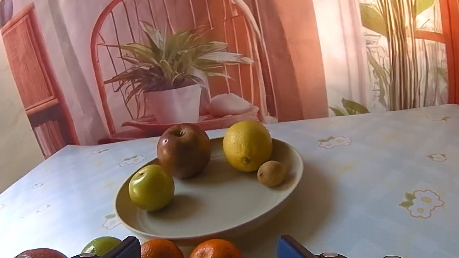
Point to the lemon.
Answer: (248, 145)
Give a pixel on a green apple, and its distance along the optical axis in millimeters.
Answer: (151, 188), 278 millimeters
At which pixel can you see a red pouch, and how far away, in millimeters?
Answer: Not in view
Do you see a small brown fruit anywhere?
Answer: Yep
